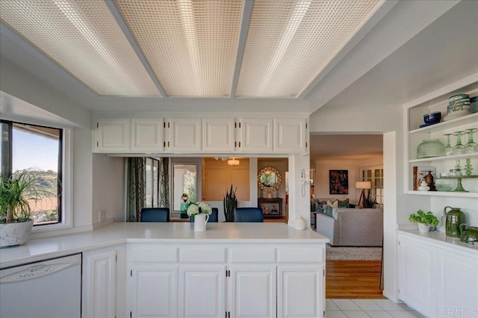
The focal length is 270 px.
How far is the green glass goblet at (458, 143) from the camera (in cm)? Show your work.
Opposite edges: (458, 131), (458, 154)
Actual size ≈ 22.8 cm
Size in pixels = 154 − 131 = 23 px
Distance from the camera = focal length × actual size ÷ size in pixels = 270 × 22.8 ÷ 23 = 267.7 cm
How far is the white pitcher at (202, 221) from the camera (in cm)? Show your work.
Opposite edges: (201, 213), (201, 231)
Actual size ≈ 20.5 cm
Size in pixels = 231 − 213 = 18 px
Distance from the camera = focal length × actual size ÷ size in pixels = 270 × 20.5 ÷ 18 = 307.5 cm
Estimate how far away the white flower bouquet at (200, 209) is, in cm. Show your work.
Opposite edges: (186, 210), (211, 208)
Actual size ≈ 28.4 cm
Size in pixels = √((211 − 186)² + (210 − 208)²) = 25 px
Distance from the camera = focal length × actual size ÷ size in pixels = 270 × 28.4 ÷ 25 = 306.7 cm
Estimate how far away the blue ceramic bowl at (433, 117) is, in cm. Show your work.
Opposite edges: (423, 119), (441, 116)
Actual size ≈ 20.3 cm
Size in pixels = √((441 − 423)² + (119 − 116)²) = 18 px
Distance from the camera = focal length × actual size ÷ size in pixels = 270 × 20.3 ÷ 18 = 304.5 cm
